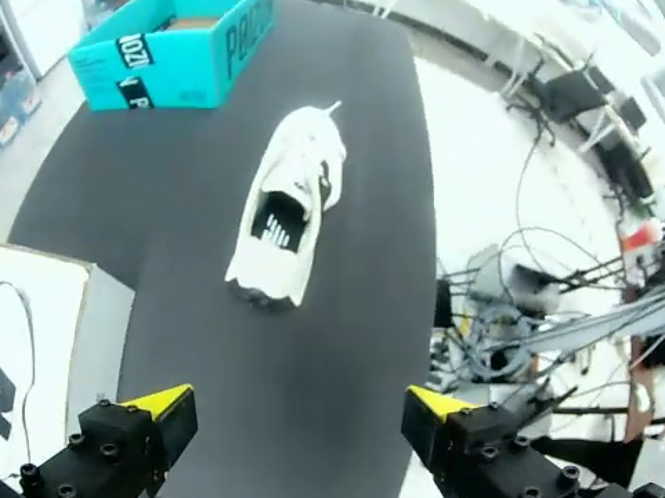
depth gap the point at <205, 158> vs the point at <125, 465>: 34.3 centimetres
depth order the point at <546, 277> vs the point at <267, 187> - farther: the point at <546, 277>
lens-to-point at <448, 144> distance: 171.9 centimetres
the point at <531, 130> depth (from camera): 218.8 centimetres
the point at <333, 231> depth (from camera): 38.5 centimetres
